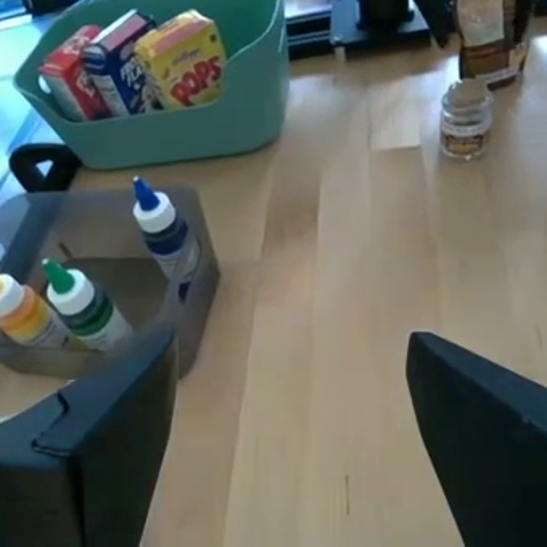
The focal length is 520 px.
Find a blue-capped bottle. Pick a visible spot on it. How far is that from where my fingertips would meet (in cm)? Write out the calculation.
Where the fingertips would meet: pixel (290, 353), depth ~ 11.0 cm
Blue-capped bottle: pixel (164, 226), depth ~ 37.9 cm
Ahead = object depth - fingertip depth = 37.9 - 11.0 = 26.9 cm
Right of the fingertips ~ -6.7 cm
Down from the fingertips ~ -4.6 cm
Distance = sqrt(ahead**2 + right**2 + down**2) = sqrt(26.9**2 + (-6.7)**2 + (-4.6)**2) = 28.1 cm
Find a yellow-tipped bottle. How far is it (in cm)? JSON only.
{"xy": [24, 319], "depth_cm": 37.3}
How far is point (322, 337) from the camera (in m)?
0.385
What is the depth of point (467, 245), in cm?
40.2
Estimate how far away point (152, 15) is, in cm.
57.1
